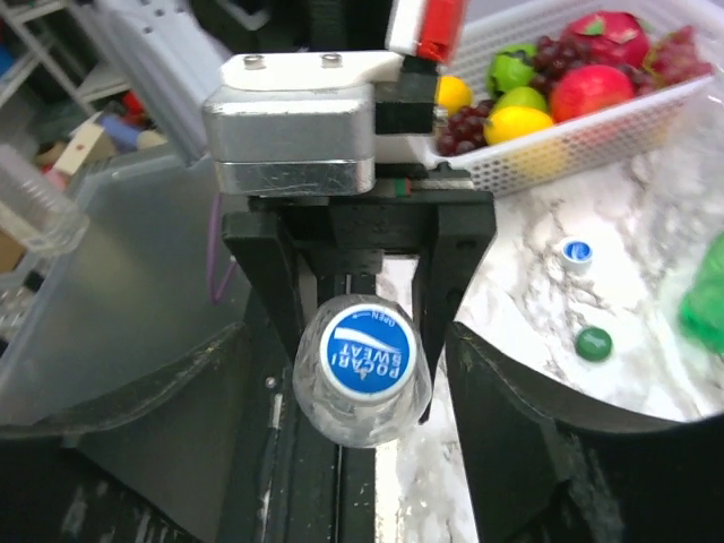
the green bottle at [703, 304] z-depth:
34 cm
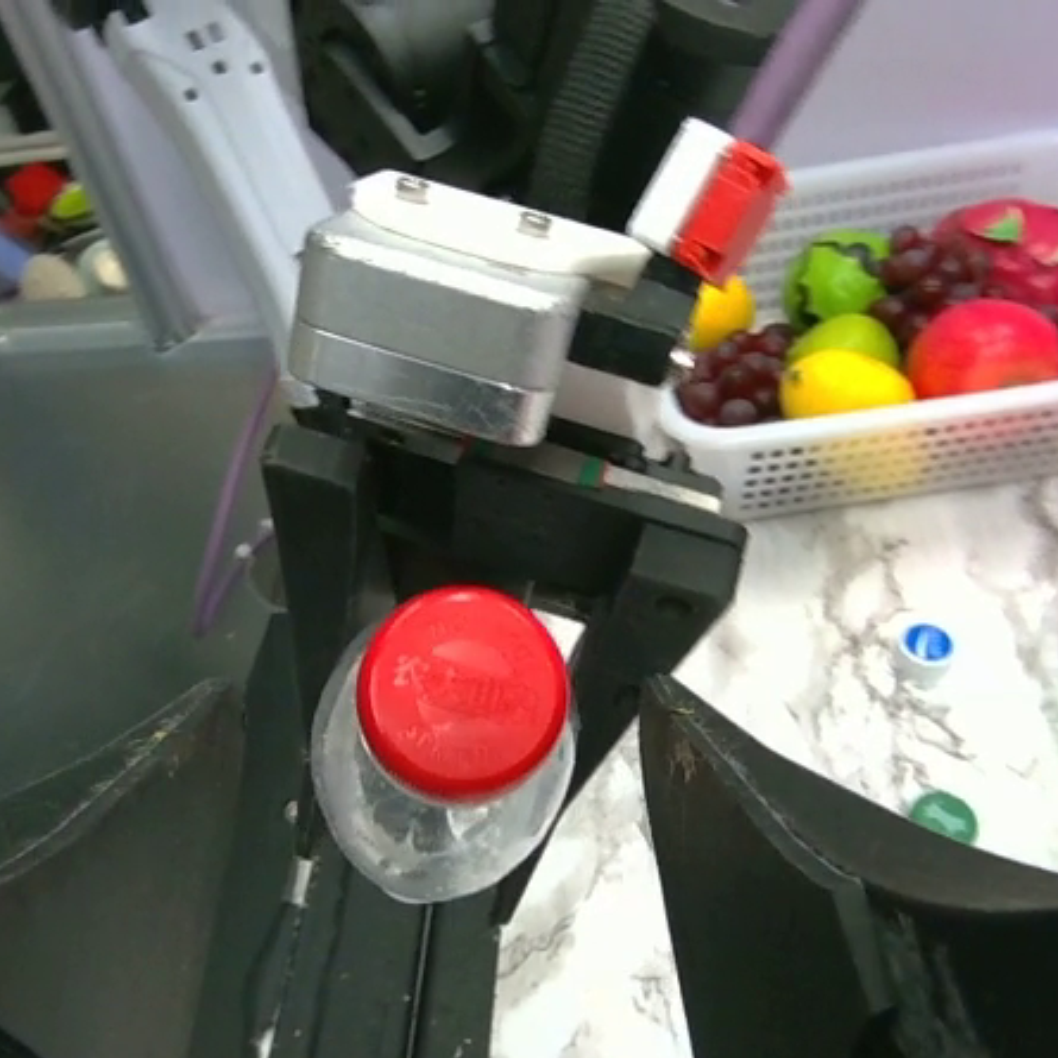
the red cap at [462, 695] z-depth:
13 cm
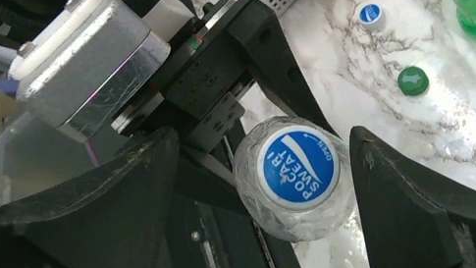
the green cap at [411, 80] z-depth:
40 cm
